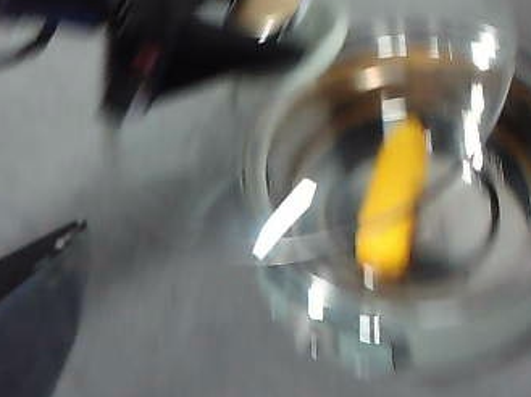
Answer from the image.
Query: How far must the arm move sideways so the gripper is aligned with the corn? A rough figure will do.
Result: 5 cm to the right.
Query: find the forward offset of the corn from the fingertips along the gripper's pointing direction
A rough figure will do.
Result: Roughly 36 cm.
